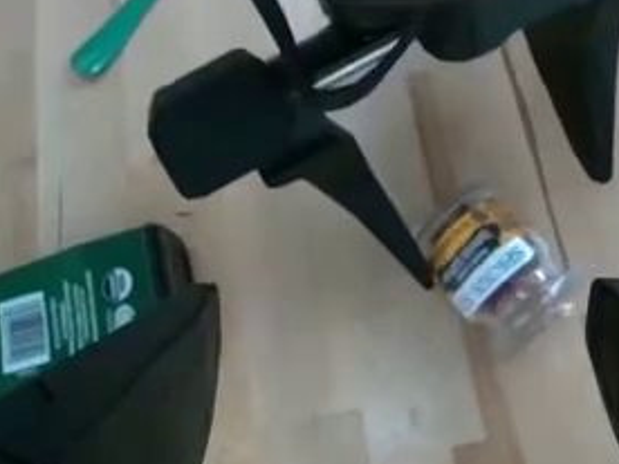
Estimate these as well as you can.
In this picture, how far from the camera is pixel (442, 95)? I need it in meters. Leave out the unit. 0.312
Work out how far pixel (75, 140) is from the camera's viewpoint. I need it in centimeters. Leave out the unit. 35.0
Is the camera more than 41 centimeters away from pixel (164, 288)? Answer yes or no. no
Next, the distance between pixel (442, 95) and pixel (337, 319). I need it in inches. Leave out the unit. 4.2
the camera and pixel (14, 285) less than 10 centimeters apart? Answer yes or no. no
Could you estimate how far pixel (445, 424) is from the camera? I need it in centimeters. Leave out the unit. 27.2
